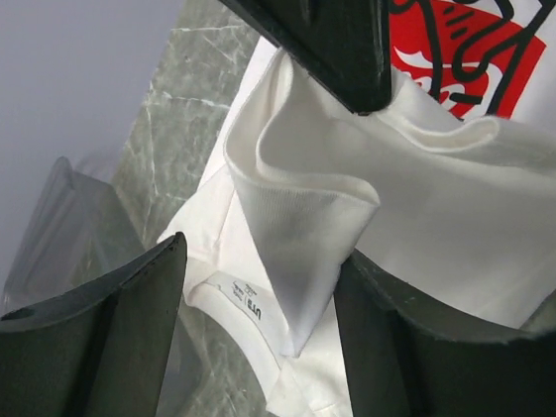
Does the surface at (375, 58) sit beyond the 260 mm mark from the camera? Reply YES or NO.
NO
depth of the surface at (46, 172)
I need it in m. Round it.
~0.59 m
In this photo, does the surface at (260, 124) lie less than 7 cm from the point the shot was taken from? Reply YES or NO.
NO
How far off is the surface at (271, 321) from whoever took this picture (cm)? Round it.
~35 cm
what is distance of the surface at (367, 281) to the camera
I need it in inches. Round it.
~4 in
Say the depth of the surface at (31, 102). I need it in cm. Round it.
~54 cm
